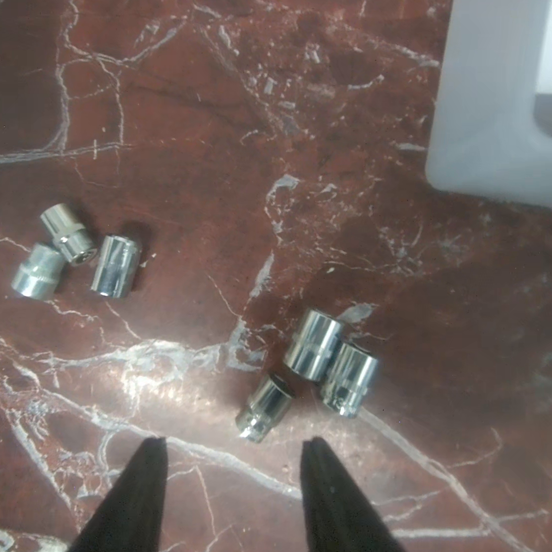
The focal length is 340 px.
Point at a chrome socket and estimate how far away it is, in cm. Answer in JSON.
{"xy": [271, 399], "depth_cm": 14.1}
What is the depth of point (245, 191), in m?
0.158
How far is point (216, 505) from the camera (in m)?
0.159
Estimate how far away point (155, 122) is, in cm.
16.5
